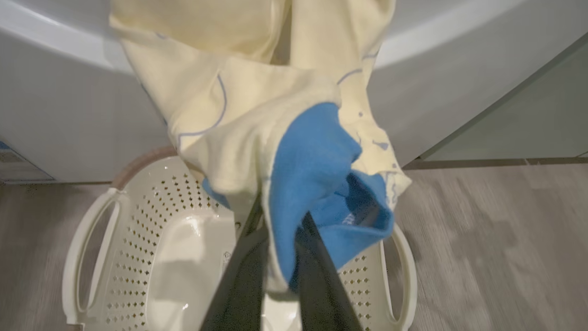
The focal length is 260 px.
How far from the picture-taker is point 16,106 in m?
0.189

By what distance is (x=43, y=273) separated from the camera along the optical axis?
0.343m

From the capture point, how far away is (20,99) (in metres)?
0.184

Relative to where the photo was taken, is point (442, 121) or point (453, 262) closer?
point (442, 121)

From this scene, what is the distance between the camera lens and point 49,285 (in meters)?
0.337

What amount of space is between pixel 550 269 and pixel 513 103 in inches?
17.35

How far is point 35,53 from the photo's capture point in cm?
15.6

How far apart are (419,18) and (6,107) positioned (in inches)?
13.39

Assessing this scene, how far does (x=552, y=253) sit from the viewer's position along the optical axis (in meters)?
0.548

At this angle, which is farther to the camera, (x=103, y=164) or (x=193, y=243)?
(x=193, y=243)

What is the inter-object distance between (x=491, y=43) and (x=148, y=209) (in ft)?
1.321

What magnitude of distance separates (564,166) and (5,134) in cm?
112.1

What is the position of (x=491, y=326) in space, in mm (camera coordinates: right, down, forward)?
(335, 273, 442)

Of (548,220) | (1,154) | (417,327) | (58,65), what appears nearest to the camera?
(58,65)

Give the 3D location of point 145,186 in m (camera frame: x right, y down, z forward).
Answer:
(-0.176, 0.025, 0.297)

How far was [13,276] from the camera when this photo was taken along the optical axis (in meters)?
0.333

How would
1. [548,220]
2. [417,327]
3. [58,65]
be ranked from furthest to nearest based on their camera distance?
1. [548,220]
2. [417,327]
3. [58,65]

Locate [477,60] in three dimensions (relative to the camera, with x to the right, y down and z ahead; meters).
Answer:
(0.162, -0.092, 0.229)

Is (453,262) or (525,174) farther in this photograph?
(525,174)

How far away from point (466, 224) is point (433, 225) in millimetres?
82

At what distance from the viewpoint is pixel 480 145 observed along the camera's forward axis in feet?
1.380

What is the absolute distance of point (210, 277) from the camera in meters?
0.372

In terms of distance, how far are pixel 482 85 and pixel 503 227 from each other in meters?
0.431
